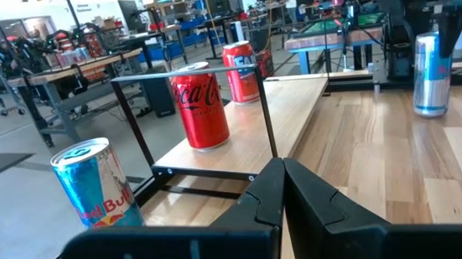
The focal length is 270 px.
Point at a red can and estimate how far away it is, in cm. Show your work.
Position in the image: (196, 90)
Edges: (180, 115), (222, 106)
Size in the image = √((222 - 180)² + (115 - 106)²) = 43 px
Real size ≈ 6.2 cm
Distance from the camera = focal length × real size / size in the image = 270 × 6.2 / 43 = 38.9 cm
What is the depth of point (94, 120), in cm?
375.1
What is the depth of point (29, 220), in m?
1.87
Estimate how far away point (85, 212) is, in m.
0.26
